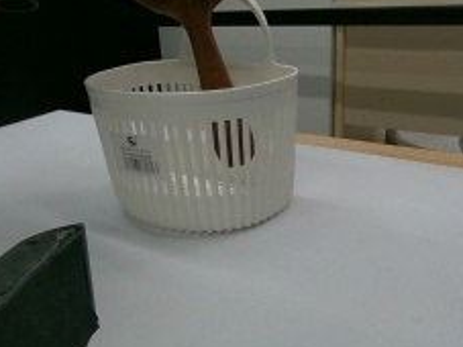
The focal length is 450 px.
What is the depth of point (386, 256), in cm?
27.9
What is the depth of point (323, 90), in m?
1.516
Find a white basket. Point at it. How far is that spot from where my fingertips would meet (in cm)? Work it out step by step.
Where the fingertips would meet: at (293, 237), depth ≈ 11.2 cm
White basket: at (190, 186), depth ≈ 29.3 cm
Ahead = object depth - fingertip depth = 29.3 - 11.2 = 18.1 cm
Right of the fingertips ≈ -5.3 cm
Down from the fingertips ≈ -2.3 cm
Straight-line distance = sqrt(ahead^2 + right^2 + down^2) = sqrt(18.1^2 + (-5.3)^2 + (-2.3)^2) = 19.0 cm
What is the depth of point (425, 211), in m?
0.331
